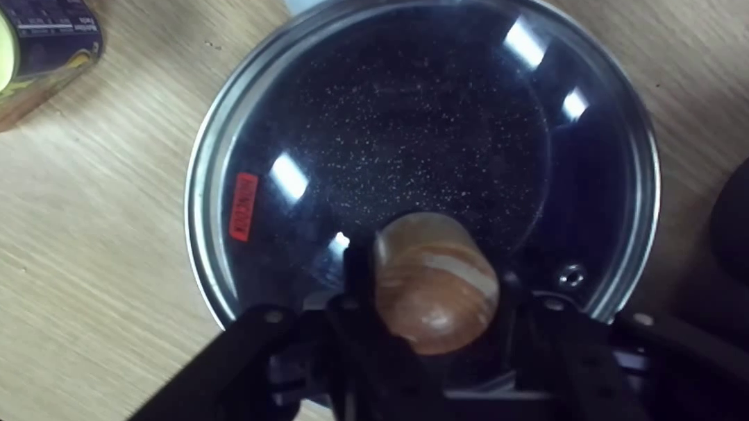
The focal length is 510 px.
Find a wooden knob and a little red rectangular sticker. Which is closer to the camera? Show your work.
Wooden knob: at (436, 277), depth ~ 13.8 cm
Little red rectangular sticker: at (248, 182), depth ~ 17.6 cm
Depths: 13.8 < 17.6
Closer to the camera: wooden knob
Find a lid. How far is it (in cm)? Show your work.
Position in the image: (430, 98)
Edges: (193, 154), (653, 145)
Size in pixels = sqrt((653 - 193)**2 + (154 - 145)**2) = 460 px
True size ~ 15.7 cm
Depth = focal length * true size / size in pixels = 510 * 15.7 / 460 = 17.4 cm
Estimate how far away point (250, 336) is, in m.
0.111
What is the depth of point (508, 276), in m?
0.144
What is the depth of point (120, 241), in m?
0.292
